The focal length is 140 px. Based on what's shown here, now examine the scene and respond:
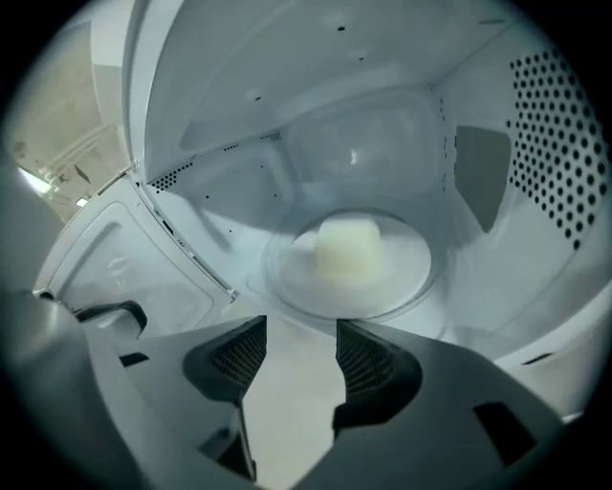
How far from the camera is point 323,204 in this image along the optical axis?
1.003 ft

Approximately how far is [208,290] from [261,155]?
0.254 meters

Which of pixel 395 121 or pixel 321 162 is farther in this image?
pixel 321 162

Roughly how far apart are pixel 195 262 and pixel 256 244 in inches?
4.09

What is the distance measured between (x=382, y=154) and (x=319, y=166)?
124mm

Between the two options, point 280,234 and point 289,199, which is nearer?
point 280,234

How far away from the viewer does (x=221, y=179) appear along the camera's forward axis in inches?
7.41

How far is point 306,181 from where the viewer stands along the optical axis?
31.1 centimetres

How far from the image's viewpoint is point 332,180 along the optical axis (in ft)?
0.926

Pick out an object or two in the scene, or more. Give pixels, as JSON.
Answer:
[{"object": "white plate", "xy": [406, 278]}]

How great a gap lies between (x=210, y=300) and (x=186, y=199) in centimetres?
15.1

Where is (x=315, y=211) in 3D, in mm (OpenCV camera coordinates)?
(19, -68, 297)

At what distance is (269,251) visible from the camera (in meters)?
0.239

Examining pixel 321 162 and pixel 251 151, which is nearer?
pixel 251 151

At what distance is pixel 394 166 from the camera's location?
8.10 inches

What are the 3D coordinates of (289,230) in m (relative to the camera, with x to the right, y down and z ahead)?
(-0.032, -0.028, 0.271)

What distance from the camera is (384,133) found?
0.183m

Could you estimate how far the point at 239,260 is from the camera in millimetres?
222
